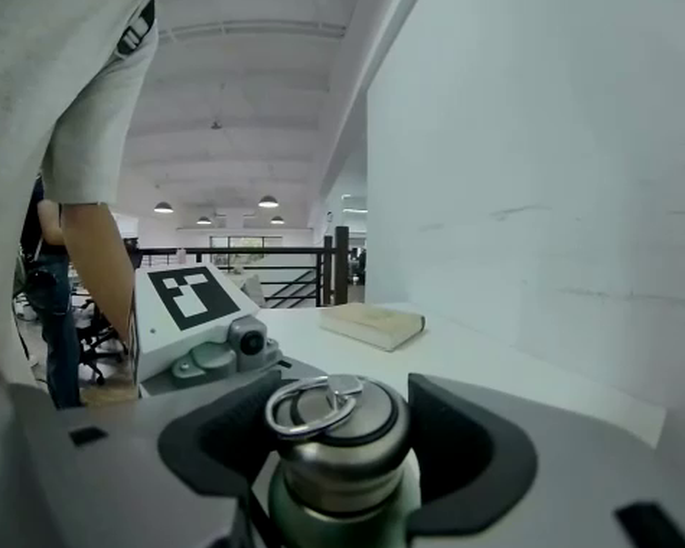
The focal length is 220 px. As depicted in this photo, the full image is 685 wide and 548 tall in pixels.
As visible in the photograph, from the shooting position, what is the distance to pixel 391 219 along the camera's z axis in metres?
1.04

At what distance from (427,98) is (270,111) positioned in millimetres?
3864

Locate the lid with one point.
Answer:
(338, 434)

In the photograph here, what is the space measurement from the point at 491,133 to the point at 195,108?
14.790 feet

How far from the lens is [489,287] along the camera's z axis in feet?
1.54

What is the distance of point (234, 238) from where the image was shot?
17.323 feet

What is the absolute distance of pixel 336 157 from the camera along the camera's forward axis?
8.528 ft

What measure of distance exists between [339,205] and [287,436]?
5.22 meters

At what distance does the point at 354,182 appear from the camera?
15.414 ft

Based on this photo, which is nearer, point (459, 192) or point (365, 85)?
point (459, 192)

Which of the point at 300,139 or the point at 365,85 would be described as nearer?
the point at 365,85

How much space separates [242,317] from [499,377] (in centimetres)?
38.2

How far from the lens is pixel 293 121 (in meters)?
3.69

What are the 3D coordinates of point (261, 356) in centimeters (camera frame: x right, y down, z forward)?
(-5.6, 5.7, 14.0)

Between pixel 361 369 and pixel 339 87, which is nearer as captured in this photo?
pixel 361 369

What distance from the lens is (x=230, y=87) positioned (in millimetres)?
2545

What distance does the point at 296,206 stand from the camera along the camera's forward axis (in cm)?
548.9

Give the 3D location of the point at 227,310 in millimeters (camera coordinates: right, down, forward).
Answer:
(-79, 26, 139)
